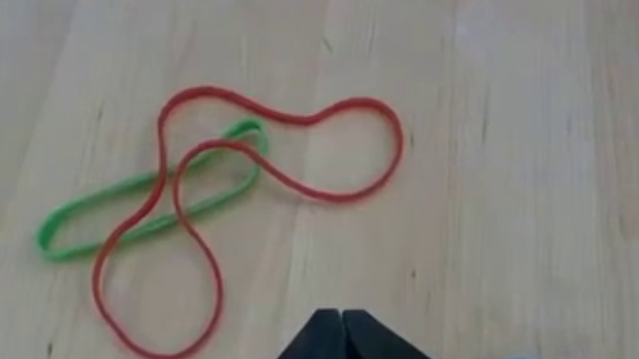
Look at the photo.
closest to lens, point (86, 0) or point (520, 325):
point (520, 325)
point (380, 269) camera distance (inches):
7
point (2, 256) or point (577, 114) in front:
point (2, 256)
